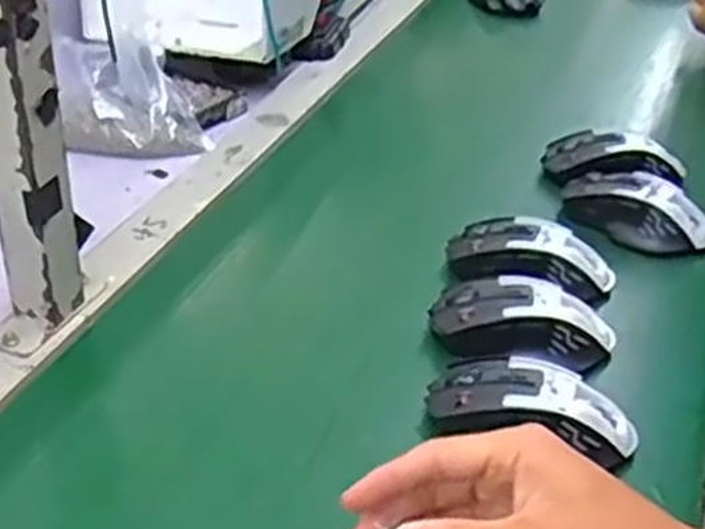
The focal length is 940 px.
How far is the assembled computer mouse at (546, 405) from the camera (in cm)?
55.2
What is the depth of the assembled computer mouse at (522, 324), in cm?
62.1
